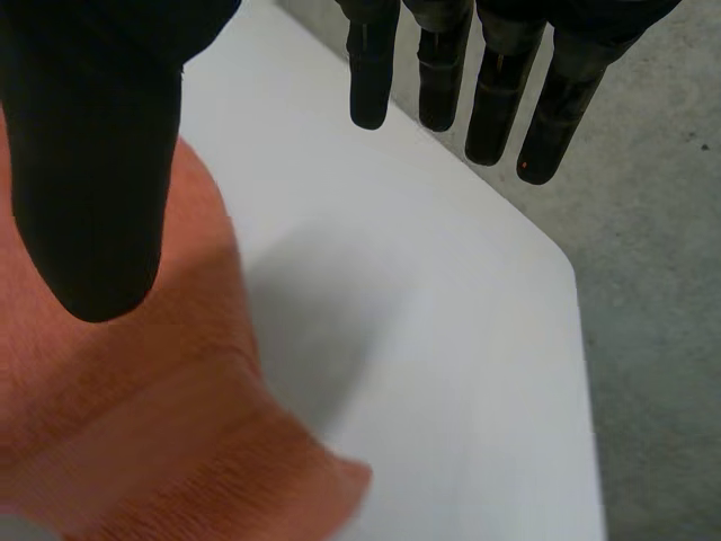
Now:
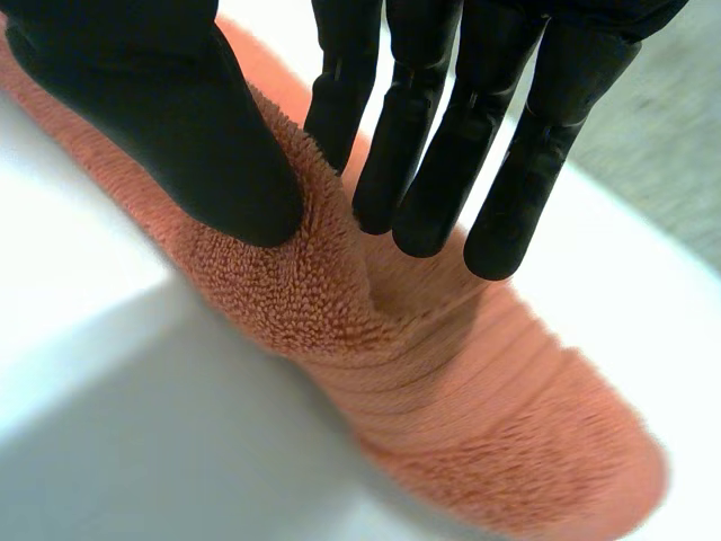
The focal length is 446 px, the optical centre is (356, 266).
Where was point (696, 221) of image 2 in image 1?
[544, 201]
